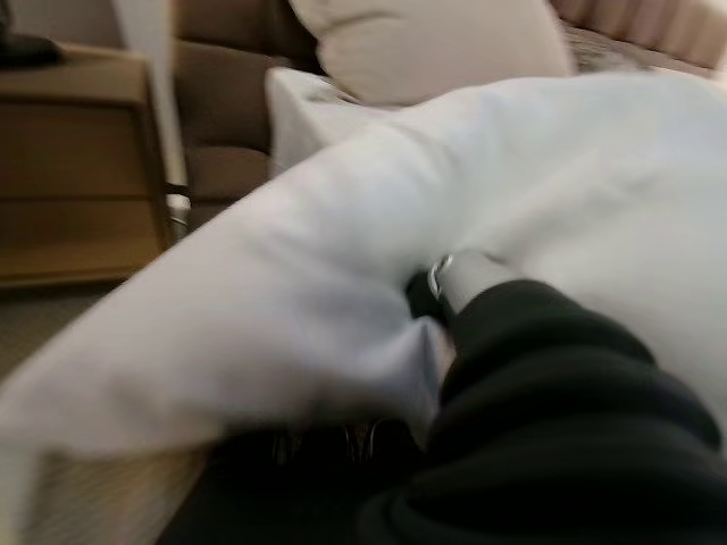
Estimate the extra distance from the camera to the surface at [386, 101] compared with the surface at [383, 394]. I need it in millimeters. Answer in JSON. -> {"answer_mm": 523}
